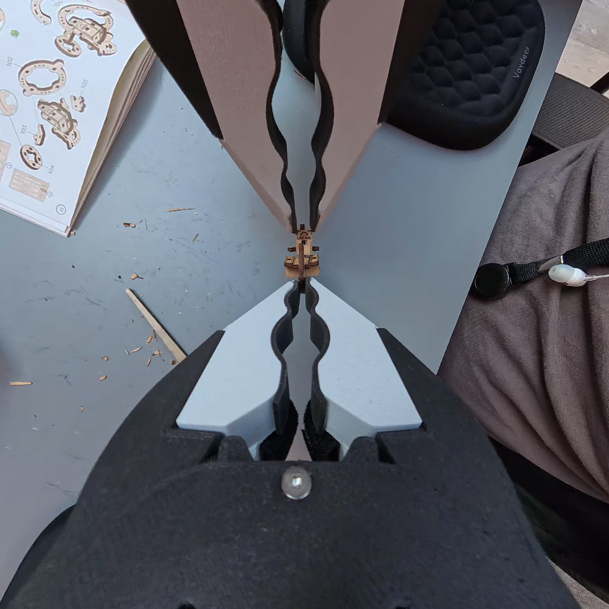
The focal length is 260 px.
Q: What distance is the point at (209,152) from the camera at?
A: Around 7.2 inches.
Q: Using depth, how far is the point at (532,241) from the point at (505,235)?
A: Around 0.9 inches.
Q: Depth reading at the point at (46,430)?
A: Around 6.7 inches.
Q: What is the distance between the camera and the point at (545,181)?
A: Around 8.7 inches.
Q: Is the point at (532,241) in excess of 5 inches from the lens? Write 1 for yes and 0 for no.
A: 1
Q: Determine whether the point at (493,104) is positioned at a distance of less than 3 inches from the camera. Write 1 for yes and 0 for no.
A: 0
Q: Between the point at (453,151) and the point at (505,235), what's closest to the camera?
A: The point at (453,151).
